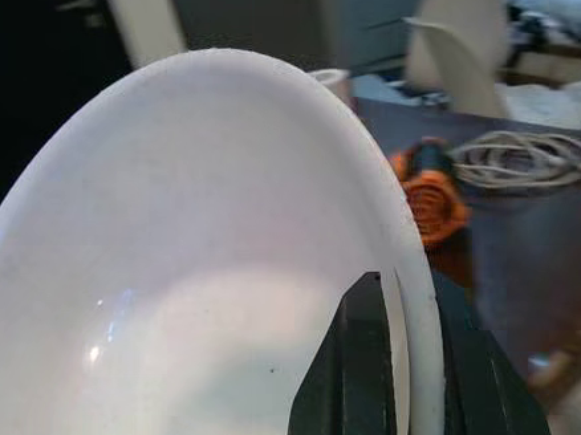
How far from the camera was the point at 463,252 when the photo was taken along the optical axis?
42.4 centimetres

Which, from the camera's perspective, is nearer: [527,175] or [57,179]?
[57,179]

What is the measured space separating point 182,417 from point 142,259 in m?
0.04

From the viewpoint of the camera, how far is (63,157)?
14.3 cm

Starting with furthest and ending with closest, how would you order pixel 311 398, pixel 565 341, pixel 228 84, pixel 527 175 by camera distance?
pixel 527 175
pixel 565 341
pixel 228 84
pixel 311 398

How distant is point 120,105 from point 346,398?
0.10 metres

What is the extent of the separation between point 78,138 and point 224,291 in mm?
54

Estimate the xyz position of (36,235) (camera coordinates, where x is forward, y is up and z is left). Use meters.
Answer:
(0.147, -0.005, 0.067)

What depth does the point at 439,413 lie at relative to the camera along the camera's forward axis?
0.07 metres

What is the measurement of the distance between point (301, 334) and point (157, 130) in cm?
6.3

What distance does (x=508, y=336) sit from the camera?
1.118 feet

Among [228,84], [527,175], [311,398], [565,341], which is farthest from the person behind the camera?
[527,175]

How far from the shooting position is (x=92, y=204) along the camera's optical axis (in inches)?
5.85

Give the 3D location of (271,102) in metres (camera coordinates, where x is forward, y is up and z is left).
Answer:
(0.115, 0.024, 0.004)

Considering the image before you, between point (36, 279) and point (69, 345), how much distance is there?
2.0cm

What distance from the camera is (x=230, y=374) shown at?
13.5 centimetres

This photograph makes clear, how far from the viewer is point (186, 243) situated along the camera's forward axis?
0.15m

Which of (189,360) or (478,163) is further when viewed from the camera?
(478,163)

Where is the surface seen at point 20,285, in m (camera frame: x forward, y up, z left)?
(0.148, -0.018, 0.071)

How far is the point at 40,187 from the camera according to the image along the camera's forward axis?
0.14 metres

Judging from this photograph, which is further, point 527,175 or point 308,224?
point 527,175

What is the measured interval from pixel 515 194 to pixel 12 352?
1.422 feet

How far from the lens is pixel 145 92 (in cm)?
13.4
